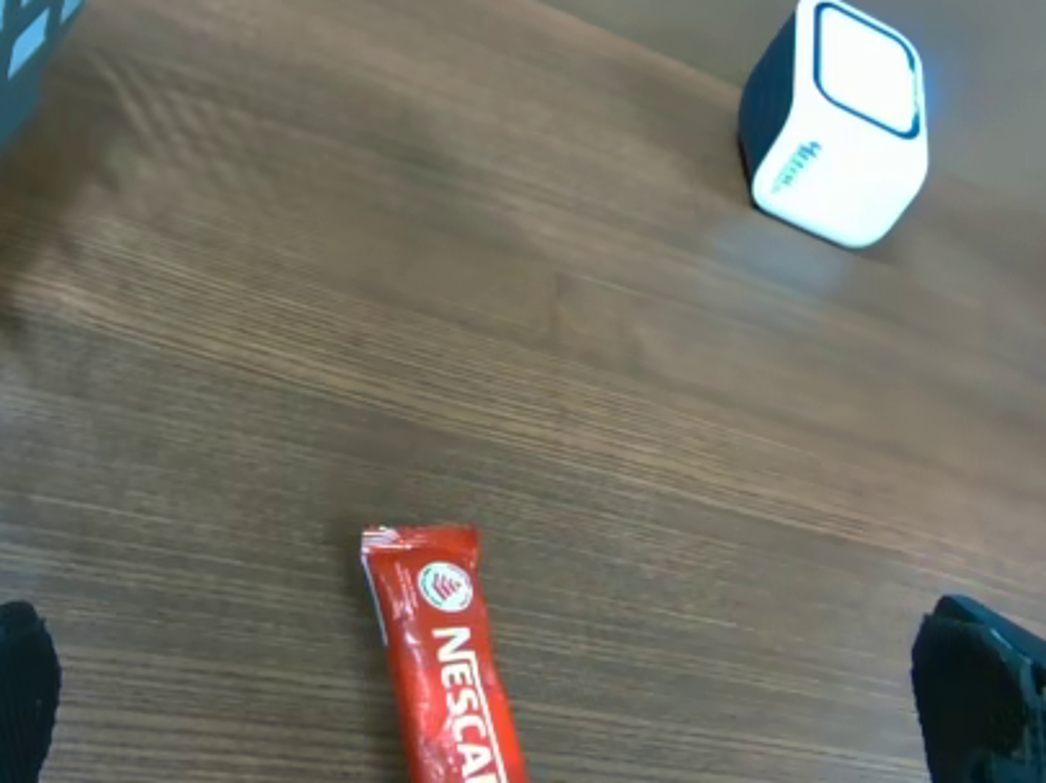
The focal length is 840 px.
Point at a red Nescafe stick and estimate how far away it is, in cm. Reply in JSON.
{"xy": [468, 773], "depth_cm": 18.8}
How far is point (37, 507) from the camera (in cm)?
20.3
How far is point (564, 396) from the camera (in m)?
0.30
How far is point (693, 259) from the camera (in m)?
0.41
